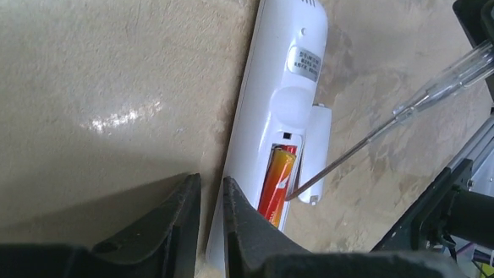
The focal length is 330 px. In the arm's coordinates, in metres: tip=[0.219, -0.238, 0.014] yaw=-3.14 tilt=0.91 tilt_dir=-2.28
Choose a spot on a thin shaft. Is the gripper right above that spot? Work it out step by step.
Thin shaft: at (348, 155)
Where the gripper would land: (200, 179)
Offset right in the image ≈ 0.132 m
Offset up in the image ≈ -0.011 m, after correcting for the viewing angle (in raw pixels, the point is above the landing spot)
Image right, in the arm's axes = (cos(yaw), sin(yaw)) = (cos(-3.14), sin(-3.14)) = (-1.000, -0.002)
Image up, in the arm's axes = (-sin(yaw), cos(yaw)) = (0.002, -1.000)
Move = offset right * image right + offset up * image up = 0.132 * (-1.000, -0.002) + (-0.011) * (0.002, -1.000) = (-0.132, 0.011) m
Target = tip + move = (0.219, -0.238) + (-0.132, 0.011) = (0.087, -0.227) m
Length of the move = sqrt((-0.132)^2 + 0.011^2) = 0.132 m
Lined up (within 0.02 m)? 0.132 >= 0.02, so no
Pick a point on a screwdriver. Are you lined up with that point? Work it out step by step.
Screwdriver: at (474, 66)
Where the gripper would land: (200, 179)
Offset right in the image ≈ 0.078 m
Offset up in the image ≈ 0.054 m
Image right, in the arm's axes = (cos(yaw), sin(yaw)) = (cos(-3.14), sin(-3.14)) = (-1.000, -0.002)
Image up, in the arm's axes = (-sin(yaw), cos(yaw)) = (0.002, -1.000)
Move = offset right * image right + offset up * image up = 0.078 * (-1.000, -0.002) + 0.054 * (0.002, -1.000) = (-0.078, -0.054) m
Target = tip + move = (0.219, -0.238) + (-0.078, -0.054) = (0.141, -0.292) m
Length of the move = sqrt((-0.078)^2 + (-0.054)^2) = 0.095 m
Lined up (within 0.02 m)? 0.095 >= 0.02, so no
